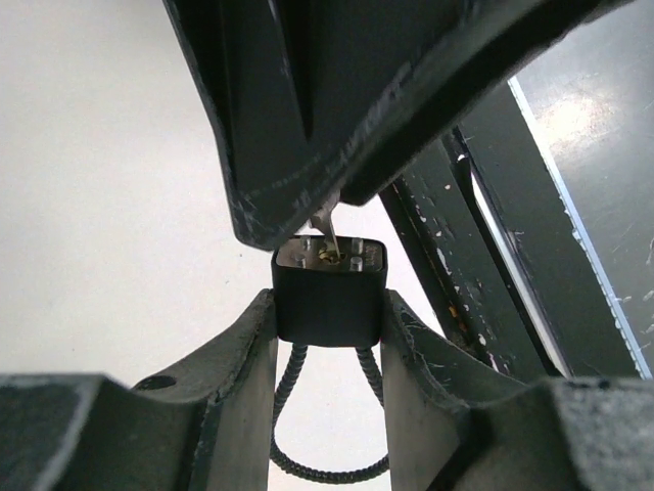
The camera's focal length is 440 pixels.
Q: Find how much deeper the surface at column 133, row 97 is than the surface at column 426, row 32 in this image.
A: Roughly 26 centimetres farther from the camera.
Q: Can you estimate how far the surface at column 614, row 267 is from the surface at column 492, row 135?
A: About 16 centimetres apart.
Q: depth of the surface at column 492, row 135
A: 36 centimetres, roughly.
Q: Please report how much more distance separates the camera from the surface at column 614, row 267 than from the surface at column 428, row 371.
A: Approximately 29 centimetres.
